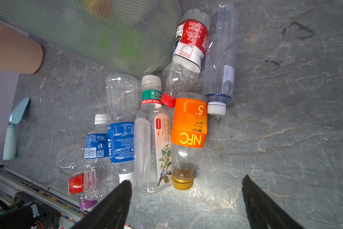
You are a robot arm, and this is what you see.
What's the lateral misalignment of the orange-labelled bottle at pixel [188, 129] relative to the jaws? Report lengths in cm.
Right: 0.6 cm
How far away along the pointing direction is the orange-labelled bottle at pixel [188, 129] from the gripper fingertips? Report lengths in cm.
12.2 cm
